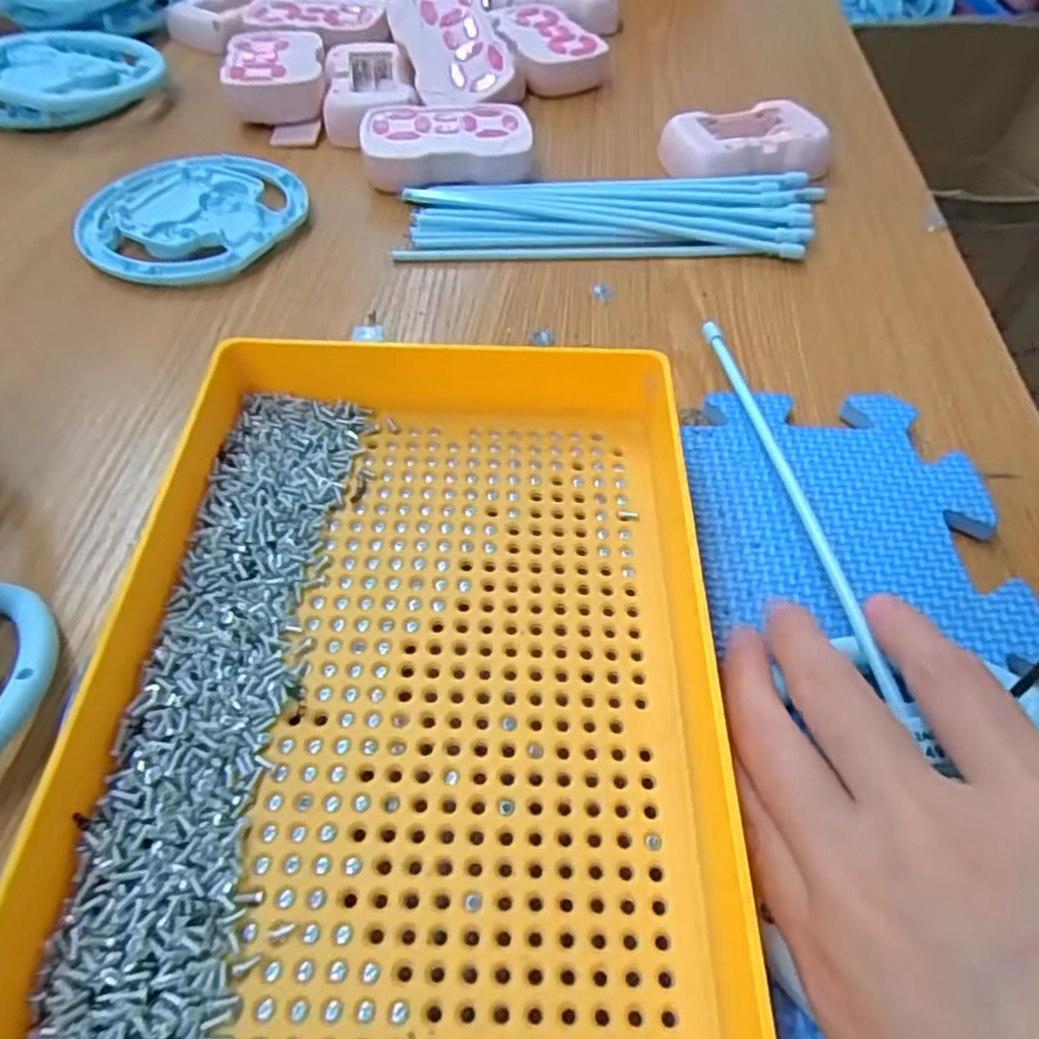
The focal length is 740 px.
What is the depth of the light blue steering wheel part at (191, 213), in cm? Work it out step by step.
Edges: (73, 234), (310, 210)
Real size ≈ 11.5 cm
Size in pixels = √((310 − 73)² + (234 − 210)²) = 238 px
Depth = focal length × real size ÷ size in pixels = 740 × 11.5 ÷ 238 = 35.8 cm
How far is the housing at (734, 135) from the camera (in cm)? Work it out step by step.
Edges: (658, 140), (831, 143)
Real size ≈ 9.4 cm
Size in pixels = √((831 − 658)² + (143 − 140)²) = 173 px
Depth = focal length × real size ÷ size in pixels = 740 × 9.4 ÷ 173 = 40.2 cm
